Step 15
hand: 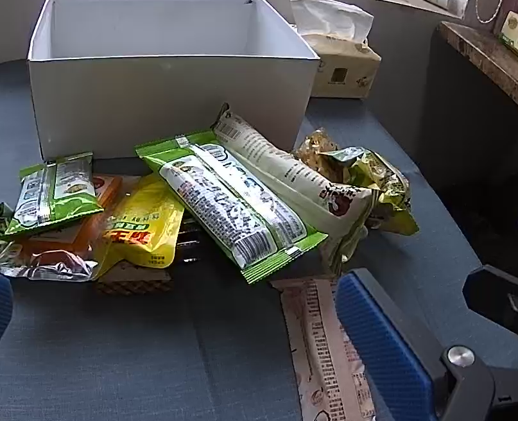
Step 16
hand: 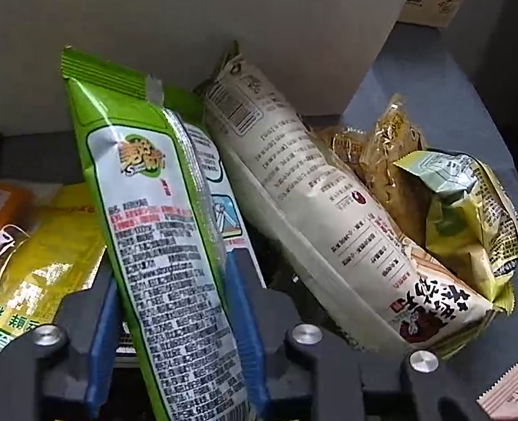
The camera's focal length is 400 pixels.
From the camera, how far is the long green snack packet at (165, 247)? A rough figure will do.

About 105 mm

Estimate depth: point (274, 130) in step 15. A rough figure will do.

About 439 mm

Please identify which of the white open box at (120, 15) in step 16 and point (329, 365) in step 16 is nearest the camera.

Point (329, 365) in step 16

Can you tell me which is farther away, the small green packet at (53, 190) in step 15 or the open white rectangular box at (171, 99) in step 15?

The open white rectangular box

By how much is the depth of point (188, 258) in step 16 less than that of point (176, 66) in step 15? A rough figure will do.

227 mm

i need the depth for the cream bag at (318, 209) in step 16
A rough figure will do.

About 155 mm

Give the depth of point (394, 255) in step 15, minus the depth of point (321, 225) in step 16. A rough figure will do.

236 mm

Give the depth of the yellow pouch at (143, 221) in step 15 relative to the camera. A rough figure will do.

About 290 mm

